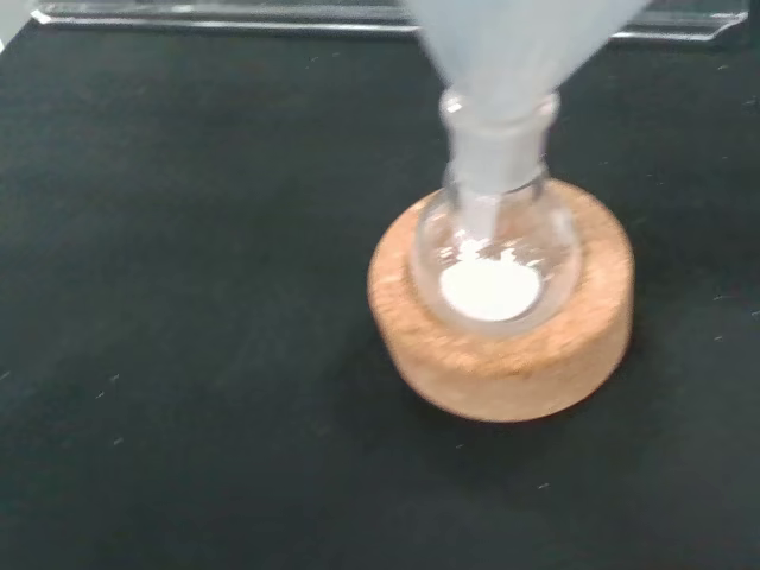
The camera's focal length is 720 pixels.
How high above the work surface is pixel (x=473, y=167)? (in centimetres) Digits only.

7.6

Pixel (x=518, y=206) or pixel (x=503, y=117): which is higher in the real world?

pixel (x=503, y=117)

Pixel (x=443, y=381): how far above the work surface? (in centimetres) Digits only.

2.1

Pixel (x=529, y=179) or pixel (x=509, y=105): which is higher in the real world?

pixel (x=509, y=105)

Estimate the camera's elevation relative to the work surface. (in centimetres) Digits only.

20.3

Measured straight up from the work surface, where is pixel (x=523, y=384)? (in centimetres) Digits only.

2.3

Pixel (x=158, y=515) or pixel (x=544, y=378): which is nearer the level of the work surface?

pixel (x=158, y=515)

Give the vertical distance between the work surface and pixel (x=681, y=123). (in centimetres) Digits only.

0.0

